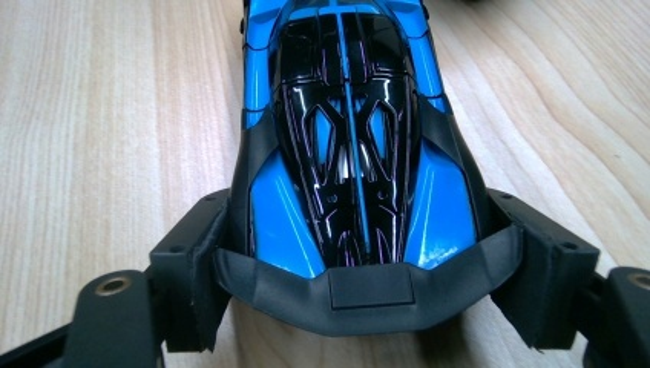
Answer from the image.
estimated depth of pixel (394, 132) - 3 inches
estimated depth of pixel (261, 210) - 3 inches
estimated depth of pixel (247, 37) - 4 inches
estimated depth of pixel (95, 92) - 5 inches
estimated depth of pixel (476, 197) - 3 inches
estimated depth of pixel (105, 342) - 2 inches
